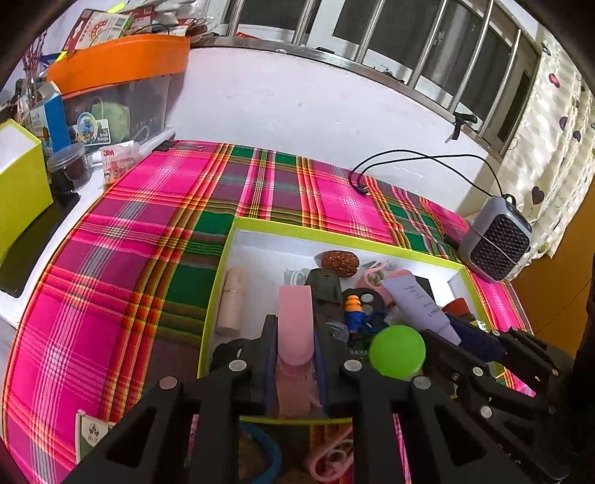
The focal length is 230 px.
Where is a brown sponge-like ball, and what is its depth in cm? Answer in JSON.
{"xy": [344, 263], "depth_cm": 20.0}
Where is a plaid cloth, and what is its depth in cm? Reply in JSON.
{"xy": [114, 318], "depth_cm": 13.0}
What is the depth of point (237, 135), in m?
0.45
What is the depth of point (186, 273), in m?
0.17
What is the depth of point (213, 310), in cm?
13.4
